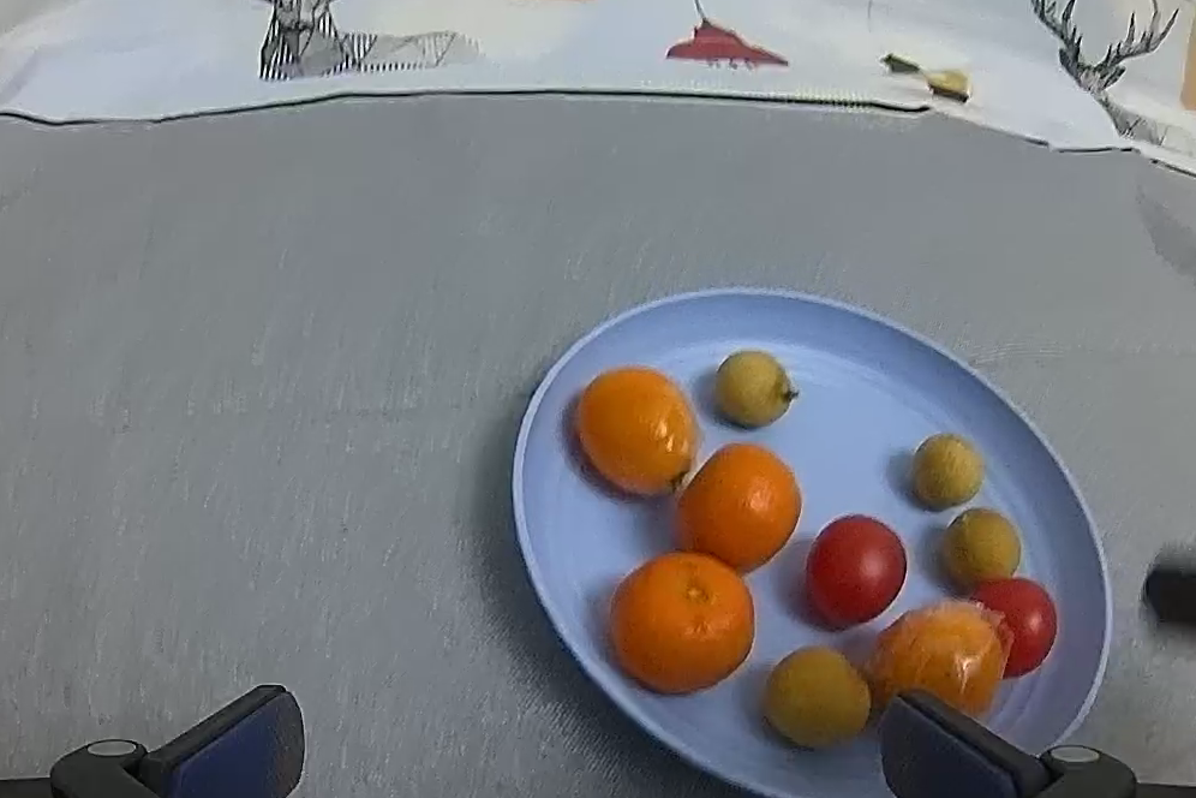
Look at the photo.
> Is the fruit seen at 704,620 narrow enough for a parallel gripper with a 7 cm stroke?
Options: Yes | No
Yes
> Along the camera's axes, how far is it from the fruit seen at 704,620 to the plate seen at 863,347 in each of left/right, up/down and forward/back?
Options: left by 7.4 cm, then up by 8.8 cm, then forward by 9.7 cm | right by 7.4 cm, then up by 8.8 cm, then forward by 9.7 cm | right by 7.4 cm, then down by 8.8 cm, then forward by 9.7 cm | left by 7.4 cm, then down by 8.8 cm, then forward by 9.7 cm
right by 7.4 cm, then up by 8.8 cm, then forward by 9.7 cm
